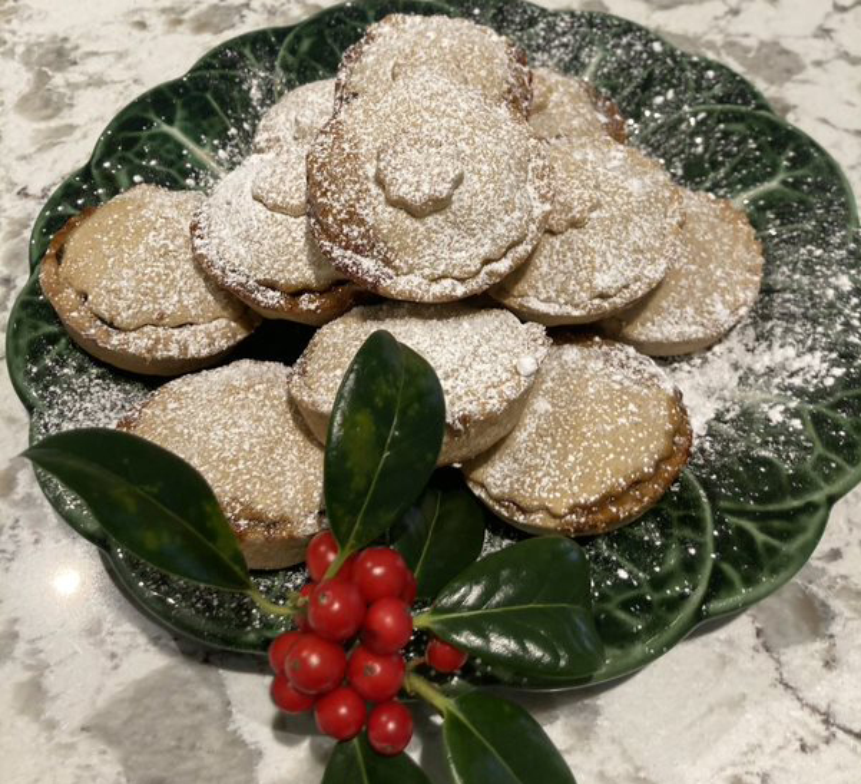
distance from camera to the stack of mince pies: 14.5 in
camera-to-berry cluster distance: 13.1 in
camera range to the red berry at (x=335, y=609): 12.7 in
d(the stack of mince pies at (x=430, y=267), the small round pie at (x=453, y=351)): 1.0 in
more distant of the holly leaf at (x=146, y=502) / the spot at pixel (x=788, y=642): The spot at pixel (x=788, y=642)
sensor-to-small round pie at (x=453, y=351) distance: 14.4 in
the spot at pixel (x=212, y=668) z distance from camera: 15.2 in
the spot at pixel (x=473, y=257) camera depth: 14.5 in
